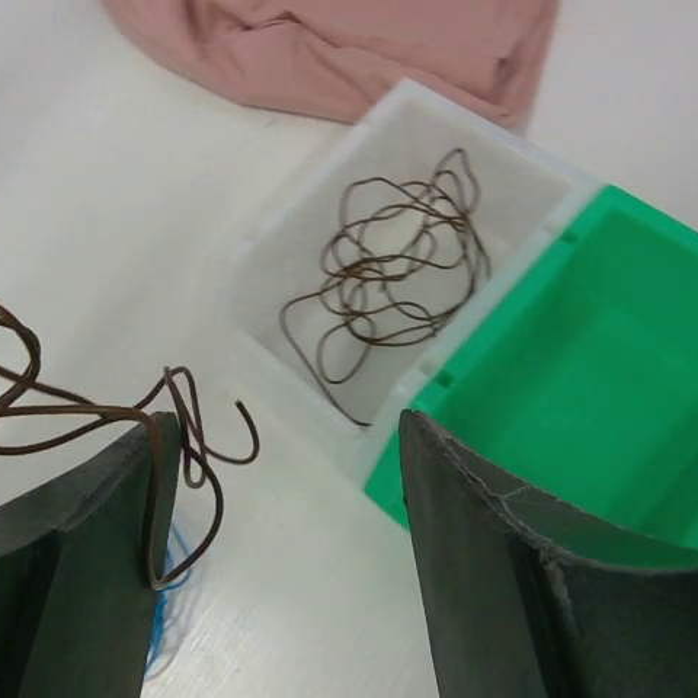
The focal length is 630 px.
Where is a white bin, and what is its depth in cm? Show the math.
Position in the image: (537, 192)
Opposite edges: (267, 403), (491, 124)
Size in pixels = √((491 - 267)² + (403 - 124)²) = 358 px
Real size ≈ 18.3 cm
Depth = focal length × real size / size in pixels = 630 × 18.3 / 358 = 32.2 cm
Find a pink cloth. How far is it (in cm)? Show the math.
Position in the image: (306, 57)
Opposite edges: (157, 62), (543, 62)
Size in pixels = 543 - 157 = 386 px
Real size ≈ 27.8 cm
Depth = focal length × real size / size in pixels = 630 × 27.8 / 386 = 45.4 cm
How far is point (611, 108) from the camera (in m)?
0.40
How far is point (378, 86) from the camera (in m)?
0.40
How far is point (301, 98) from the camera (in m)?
0.43
